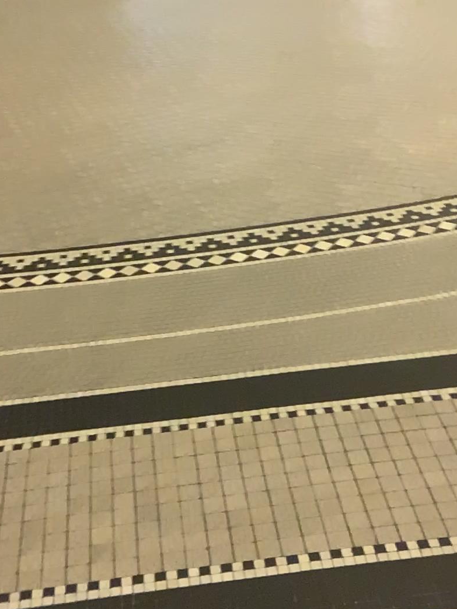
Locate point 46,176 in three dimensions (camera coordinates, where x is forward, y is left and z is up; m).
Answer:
(3.13, 0.61, 0.43)

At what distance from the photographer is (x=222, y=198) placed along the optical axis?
2.93 meters

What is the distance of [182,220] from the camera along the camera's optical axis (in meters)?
2.82

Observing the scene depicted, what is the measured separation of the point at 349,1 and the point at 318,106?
1.41 metres

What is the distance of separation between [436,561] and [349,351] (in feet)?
2.14

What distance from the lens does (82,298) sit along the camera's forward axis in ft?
8.12

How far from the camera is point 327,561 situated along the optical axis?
1671mm

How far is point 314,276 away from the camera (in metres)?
2.51

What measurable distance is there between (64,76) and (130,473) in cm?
254

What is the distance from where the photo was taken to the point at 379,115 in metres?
3.42

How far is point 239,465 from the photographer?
1.90m

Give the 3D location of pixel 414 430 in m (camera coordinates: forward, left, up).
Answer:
(1.97, -0.39, -0.27)

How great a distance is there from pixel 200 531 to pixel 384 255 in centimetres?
113

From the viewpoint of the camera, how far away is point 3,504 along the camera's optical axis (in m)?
1.83

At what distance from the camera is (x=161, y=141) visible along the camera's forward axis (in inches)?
131

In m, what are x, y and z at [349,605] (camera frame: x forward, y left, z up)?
(1.59, -0.21, -0.51)
